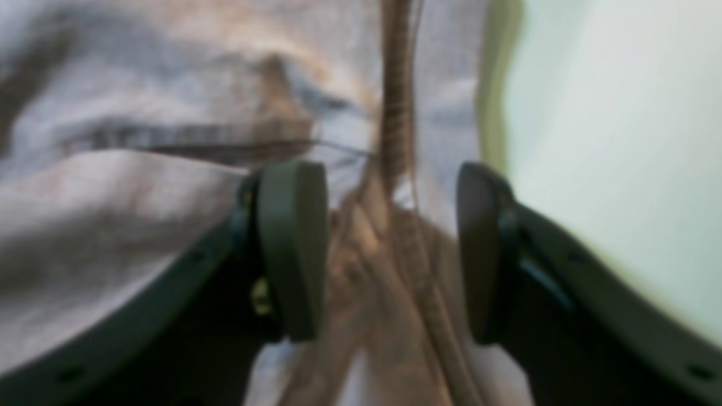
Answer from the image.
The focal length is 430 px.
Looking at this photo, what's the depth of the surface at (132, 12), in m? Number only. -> 0.121
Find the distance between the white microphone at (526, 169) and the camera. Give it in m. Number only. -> white microphone not visible
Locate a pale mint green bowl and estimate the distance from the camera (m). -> not visible
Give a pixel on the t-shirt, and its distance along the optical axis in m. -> (86, 100), 0.126m
